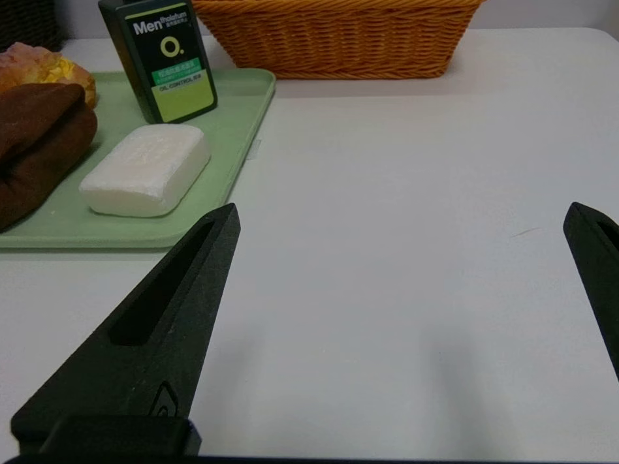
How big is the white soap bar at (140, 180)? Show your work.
Physical size ≈ 8.6 cm
Endpoints: (108, 213), (194, 127)
Size in the image = √((194 − 108)² + (213 − 127)²) = 122 px
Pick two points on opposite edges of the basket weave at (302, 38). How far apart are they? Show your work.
Physical size ≈ 24.0 cm
Endpoints: (215, 38), (460, 38)
Size in the image = 460 − 215 = 245 px
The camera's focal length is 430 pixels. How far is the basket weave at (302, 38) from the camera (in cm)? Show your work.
Distance from the camera = focal length × physical size ÷ size in the image = 430 × 24.0 ÷ 245 = 42.1 cm
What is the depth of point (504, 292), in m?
0.23
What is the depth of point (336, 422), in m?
0.18
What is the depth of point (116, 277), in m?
0.25
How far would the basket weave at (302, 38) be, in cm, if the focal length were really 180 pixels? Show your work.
Distance from the camera = focal length × physical size ÷ size in the image = 180 × 24.0 ÷ 245 = 17.6 cm
